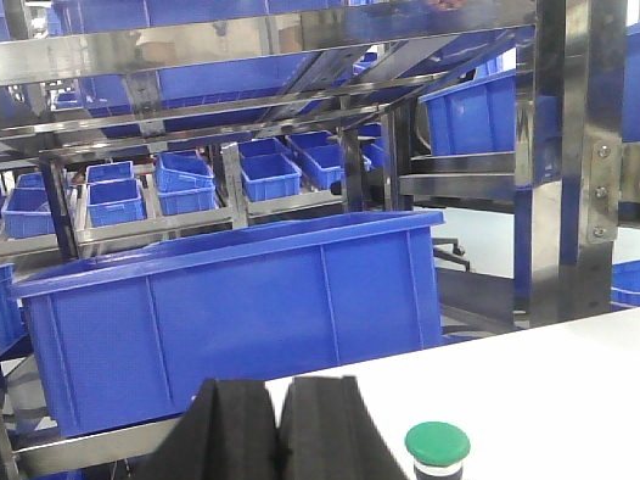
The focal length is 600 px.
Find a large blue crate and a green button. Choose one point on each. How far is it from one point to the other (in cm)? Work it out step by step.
Large blue crate: at (233, 311), depth ≈ 64.9 cm
Green button: at (438, 468), depth ≈ 33.4 cm
Offset across the image ≈ 15.1 cm
Depth offset = 64.9 − 33.4 = 31.5 cm
Total distance = √(offset across the image² + depth offset²) = √(15.1² + 31.5²) = 34.9 cm
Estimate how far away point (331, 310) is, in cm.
66.8
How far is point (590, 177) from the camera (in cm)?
71.7
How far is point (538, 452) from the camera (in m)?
0.438
